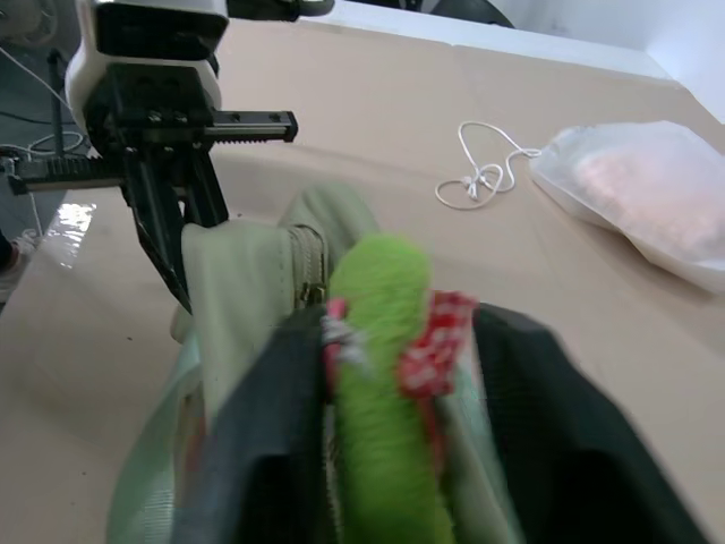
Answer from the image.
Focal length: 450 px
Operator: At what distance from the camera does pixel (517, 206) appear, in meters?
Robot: The depth is 0.398 m.
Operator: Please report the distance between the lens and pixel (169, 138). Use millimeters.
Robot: 173 mm.
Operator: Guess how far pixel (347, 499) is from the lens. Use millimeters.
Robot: Somewhere near 74 mm.
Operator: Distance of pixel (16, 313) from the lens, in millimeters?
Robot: It's roughly 257 mm from the lens.
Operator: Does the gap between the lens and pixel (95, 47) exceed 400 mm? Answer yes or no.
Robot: no
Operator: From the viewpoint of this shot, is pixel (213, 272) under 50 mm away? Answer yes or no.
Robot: no
